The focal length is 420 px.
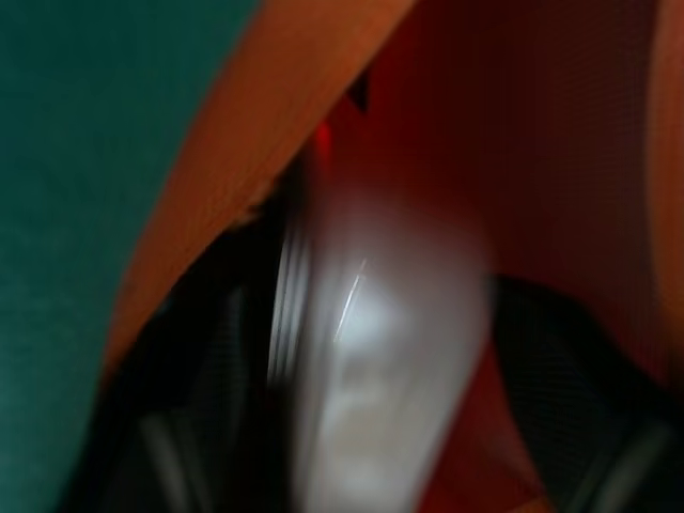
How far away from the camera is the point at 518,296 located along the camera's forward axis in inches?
3.08

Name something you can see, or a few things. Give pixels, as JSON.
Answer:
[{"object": "white box", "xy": [368, 354]}]

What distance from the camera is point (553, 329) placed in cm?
6.9

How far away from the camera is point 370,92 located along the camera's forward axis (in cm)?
10.0

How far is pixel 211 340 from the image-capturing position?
0.065m

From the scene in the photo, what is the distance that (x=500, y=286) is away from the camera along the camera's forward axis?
0.080 meters

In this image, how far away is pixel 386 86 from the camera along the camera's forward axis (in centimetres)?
10.0

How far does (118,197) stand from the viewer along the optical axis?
0.166 feet
